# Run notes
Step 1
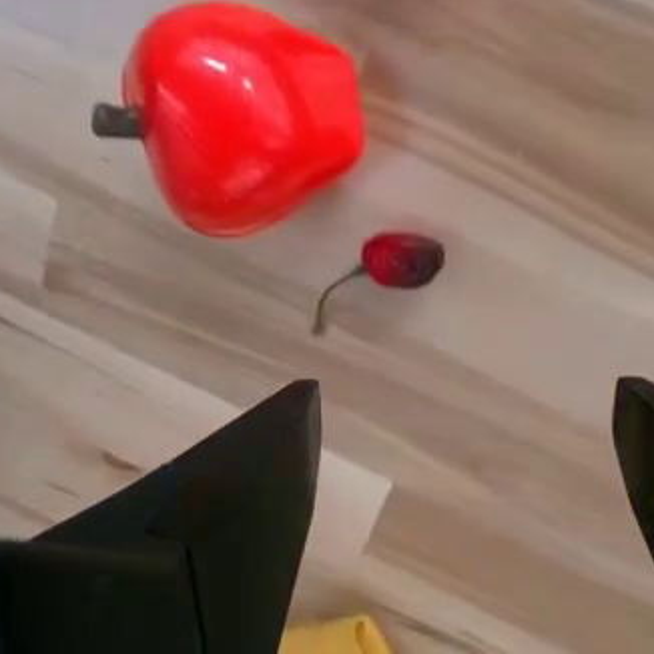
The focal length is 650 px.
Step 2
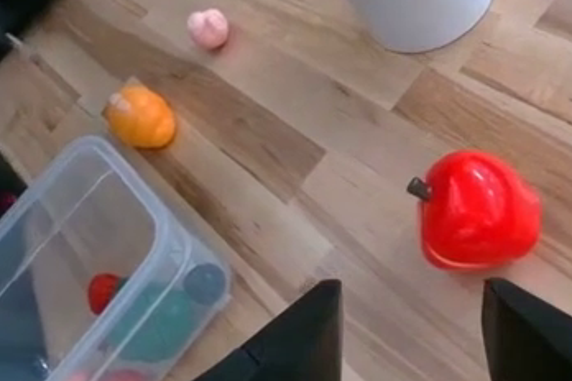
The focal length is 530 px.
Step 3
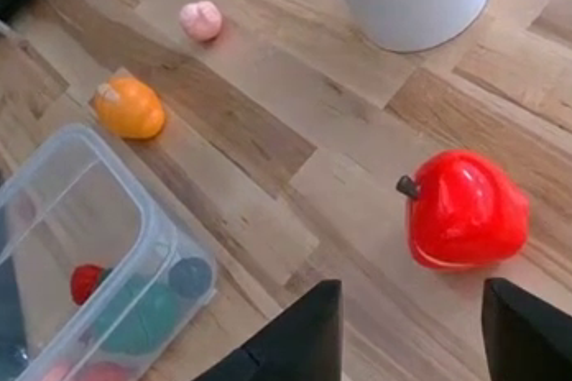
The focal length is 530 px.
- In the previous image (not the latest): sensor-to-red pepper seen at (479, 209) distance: 9.4 inches
